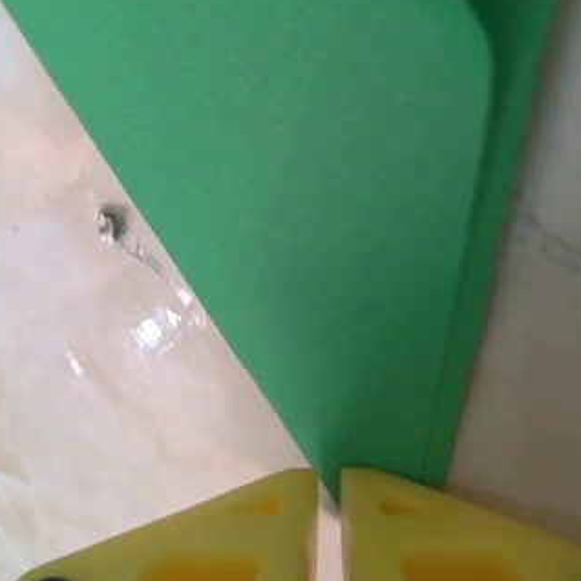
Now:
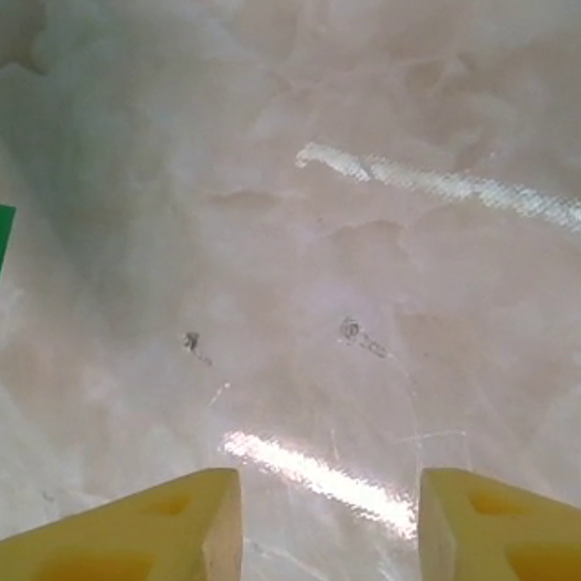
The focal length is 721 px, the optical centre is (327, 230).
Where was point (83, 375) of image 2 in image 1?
out of view
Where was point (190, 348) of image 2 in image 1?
[117, 237]
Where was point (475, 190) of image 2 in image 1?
out of view
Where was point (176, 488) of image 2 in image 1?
on the gripper
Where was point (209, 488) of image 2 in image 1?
on the gripper
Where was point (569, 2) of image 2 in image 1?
out of view
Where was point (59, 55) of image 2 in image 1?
out of view
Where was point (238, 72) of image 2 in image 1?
out of view
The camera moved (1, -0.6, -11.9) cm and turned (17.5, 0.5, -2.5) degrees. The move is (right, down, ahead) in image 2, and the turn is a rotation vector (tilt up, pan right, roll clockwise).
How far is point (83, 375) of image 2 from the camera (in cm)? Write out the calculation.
Same point in image 1: out of view, so can't triangulate
Depth ~ 23.2 cm
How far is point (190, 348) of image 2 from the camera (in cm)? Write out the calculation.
Same point in image 1: (117, 237)
Lens distortion: small
With the camera's turn undone = (117, 237) rotated by (-17.5, -0.5, 2.5) degrees = (94, 455)
Disparity in y = 455 - 348 = 107 px
Pixels from centre = 455 - 230 = 225 px
Depth = (focal length * move down - pixels from centre * move ahead) / disparity = (721 * (-0.6) - 225 * (-11.9)) / 107 = (-432.6 - (-2677.5)) / 107 = 2244.9 / 107 = 21.0 cm
